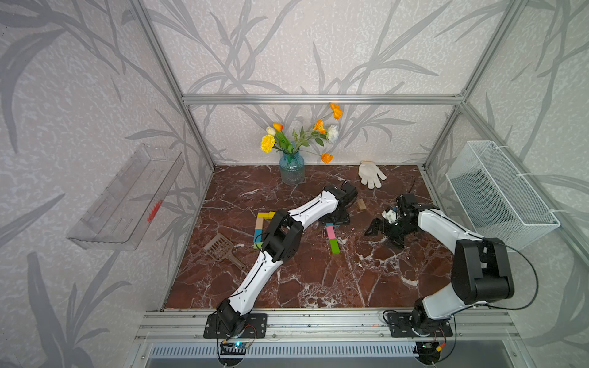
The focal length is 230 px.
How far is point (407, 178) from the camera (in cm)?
118.4
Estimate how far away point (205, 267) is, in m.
0.884
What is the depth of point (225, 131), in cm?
110.6
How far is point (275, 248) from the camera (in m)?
0.628
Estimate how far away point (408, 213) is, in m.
0.693
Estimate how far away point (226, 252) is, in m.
0.912
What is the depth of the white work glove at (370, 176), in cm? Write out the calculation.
Endpoints: (360, 164), (380, 187)
Real size ≈ 16.9 cm
Size in the image = sqrt((380 - 360)^2 + (187 - 164)^2) = 30 px
Depth = focal length * real size / size in the image = 230 * 16.9 / 30 = 129.6 cm
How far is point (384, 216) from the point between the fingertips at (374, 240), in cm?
10.0
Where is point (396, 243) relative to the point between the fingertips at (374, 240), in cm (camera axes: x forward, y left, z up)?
-8.1, -5.8, 1.0
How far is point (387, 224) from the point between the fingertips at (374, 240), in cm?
10.4
